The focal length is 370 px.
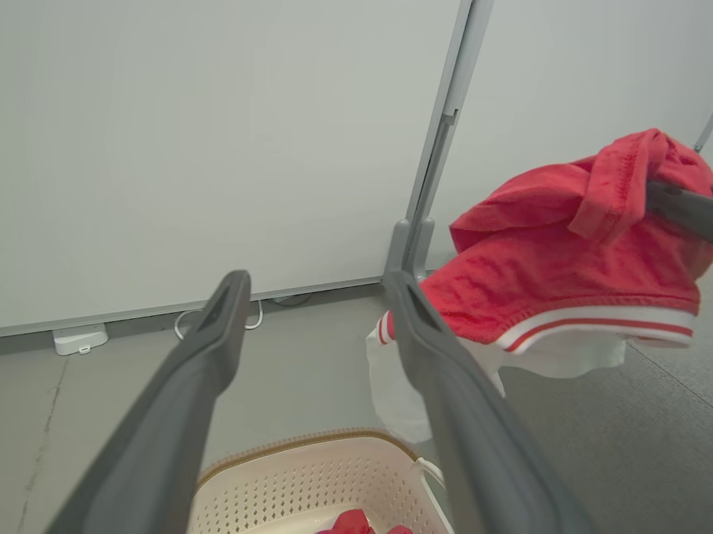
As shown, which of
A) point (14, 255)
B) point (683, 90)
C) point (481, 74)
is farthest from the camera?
point (683, 90)

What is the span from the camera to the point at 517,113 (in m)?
0.864

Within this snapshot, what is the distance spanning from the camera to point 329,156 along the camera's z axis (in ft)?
2.355

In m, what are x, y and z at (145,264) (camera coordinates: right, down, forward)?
(-0.402, -0.005, 0.658)

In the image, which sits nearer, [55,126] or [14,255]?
[55,126]

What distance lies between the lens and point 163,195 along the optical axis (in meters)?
0.609

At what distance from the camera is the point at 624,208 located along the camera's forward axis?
0.158 metres

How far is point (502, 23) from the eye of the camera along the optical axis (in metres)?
0.723

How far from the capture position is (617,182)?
16.6 centimetres

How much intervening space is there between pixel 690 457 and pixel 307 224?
2.170 feet

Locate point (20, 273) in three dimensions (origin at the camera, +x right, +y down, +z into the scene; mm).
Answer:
(-575, 12, 564)

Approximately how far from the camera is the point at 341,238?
0.839 m

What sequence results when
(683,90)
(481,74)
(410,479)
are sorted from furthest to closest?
(683,90)
(481,74)
(410,479)

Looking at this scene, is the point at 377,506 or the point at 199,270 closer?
the point at 377,506

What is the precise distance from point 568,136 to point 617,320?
98.2 cm

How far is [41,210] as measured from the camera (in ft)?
1.749

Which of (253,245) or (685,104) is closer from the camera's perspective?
(253,245)

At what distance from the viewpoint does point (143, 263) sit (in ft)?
2.155

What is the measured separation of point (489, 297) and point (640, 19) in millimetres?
1085

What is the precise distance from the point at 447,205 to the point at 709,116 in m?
1.028

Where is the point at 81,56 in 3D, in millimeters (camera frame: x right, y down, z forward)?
(-387, -298, 460)

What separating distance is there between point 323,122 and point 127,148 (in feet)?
1.125

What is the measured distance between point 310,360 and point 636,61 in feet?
3.647
